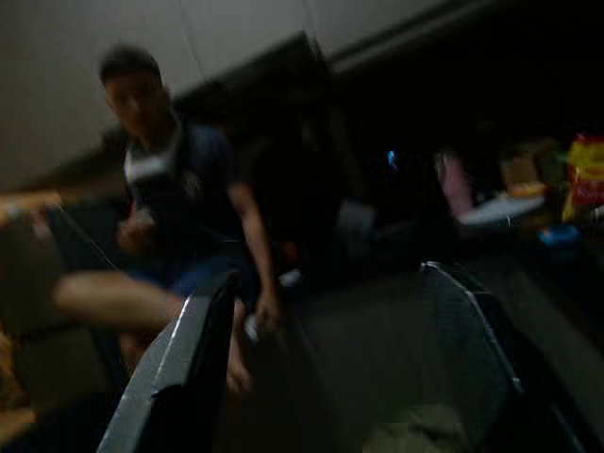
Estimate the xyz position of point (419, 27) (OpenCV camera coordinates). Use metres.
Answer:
(0.336, -0.560, 1.100)

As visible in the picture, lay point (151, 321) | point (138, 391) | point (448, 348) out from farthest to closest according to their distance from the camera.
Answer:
point (151, 321), point (448, 348), point (138, 391)

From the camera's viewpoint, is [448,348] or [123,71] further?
[123,71]

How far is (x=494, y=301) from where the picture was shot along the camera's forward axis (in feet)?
0.27

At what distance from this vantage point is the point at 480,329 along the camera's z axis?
8.0cm

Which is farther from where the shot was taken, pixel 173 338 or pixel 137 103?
pixel 137 103

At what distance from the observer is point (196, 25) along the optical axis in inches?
50.24

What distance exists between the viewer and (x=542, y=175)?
3.411 ft

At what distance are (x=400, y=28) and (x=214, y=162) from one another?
2.195 feet

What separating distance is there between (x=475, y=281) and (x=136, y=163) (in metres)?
1.16

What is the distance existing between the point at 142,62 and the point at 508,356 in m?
1.16

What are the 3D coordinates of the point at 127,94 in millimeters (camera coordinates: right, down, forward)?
(-479, -343, 1031)

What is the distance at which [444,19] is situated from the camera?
108.0 centimetres

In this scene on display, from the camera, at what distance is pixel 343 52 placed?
3.811 ft

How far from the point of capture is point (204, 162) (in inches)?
44.08

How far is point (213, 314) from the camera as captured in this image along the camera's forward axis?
0.08m

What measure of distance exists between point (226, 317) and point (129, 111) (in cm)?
111.3
